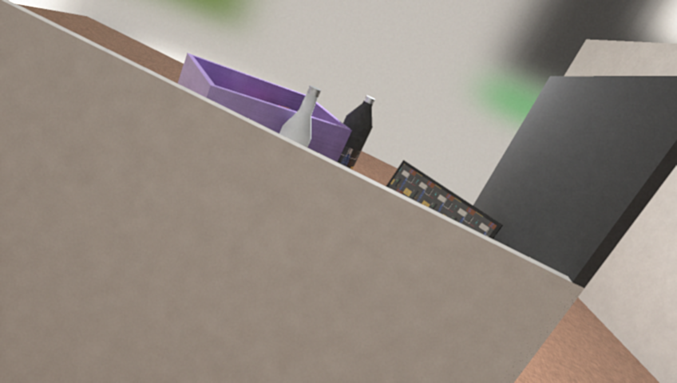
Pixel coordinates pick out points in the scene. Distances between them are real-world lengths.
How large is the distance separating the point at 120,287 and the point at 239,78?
2.283ft

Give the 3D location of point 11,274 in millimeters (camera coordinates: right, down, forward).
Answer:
(-650, 164, 845)

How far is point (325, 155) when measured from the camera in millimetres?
1173

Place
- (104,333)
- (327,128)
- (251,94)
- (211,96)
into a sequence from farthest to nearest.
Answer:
(251,94) → (327,128) → (211,96) → (104,333)

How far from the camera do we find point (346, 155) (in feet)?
4.192

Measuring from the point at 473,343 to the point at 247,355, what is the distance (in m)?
0.403

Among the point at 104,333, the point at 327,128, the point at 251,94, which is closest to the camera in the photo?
the point at 104,333

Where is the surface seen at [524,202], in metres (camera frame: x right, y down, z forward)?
(0.428, 0.025, 0.981)

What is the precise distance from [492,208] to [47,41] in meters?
1.075

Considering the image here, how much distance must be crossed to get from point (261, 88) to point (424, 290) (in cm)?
86.1

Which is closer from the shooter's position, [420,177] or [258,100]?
[258,100]

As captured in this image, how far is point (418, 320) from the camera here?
70.1 centimetres

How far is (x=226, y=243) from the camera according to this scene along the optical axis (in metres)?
0.733

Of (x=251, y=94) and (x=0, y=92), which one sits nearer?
(x=0, y=92)

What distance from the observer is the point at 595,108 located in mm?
854

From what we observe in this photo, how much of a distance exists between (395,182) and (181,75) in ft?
2.172

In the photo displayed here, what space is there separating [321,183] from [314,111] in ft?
2.303

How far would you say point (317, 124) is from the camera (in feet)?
3.656

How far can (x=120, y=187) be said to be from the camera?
2.444 feet

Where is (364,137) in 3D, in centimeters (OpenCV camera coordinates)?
(7.8, -16.1, 127.1)

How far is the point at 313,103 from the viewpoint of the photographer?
3.298 feet

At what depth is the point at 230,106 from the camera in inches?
38.81
